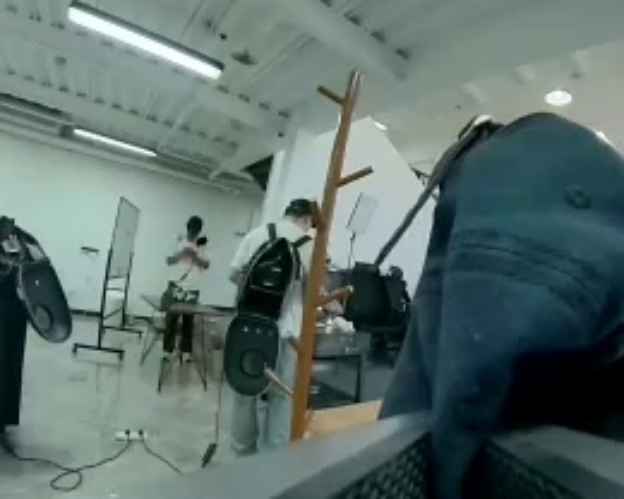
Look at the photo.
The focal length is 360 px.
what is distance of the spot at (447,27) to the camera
Depth: 2.038 m.

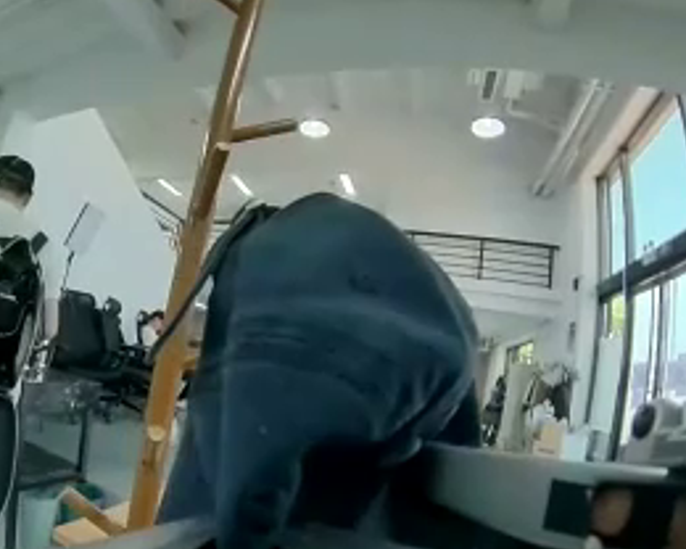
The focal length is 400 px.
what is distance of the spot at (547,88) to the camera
Depth: 5.541 m.

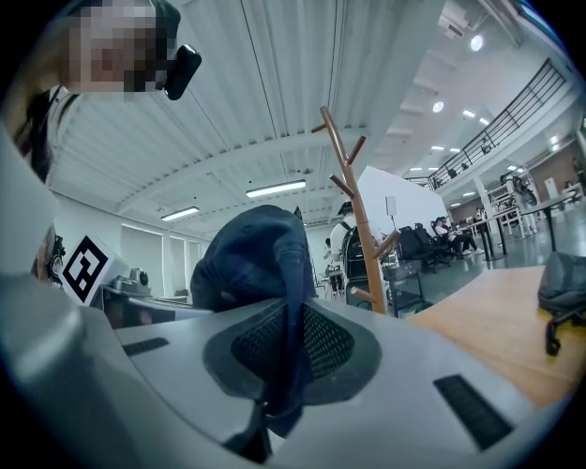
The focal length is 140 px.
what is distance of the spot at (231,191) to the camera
Depth: 3.072 m.

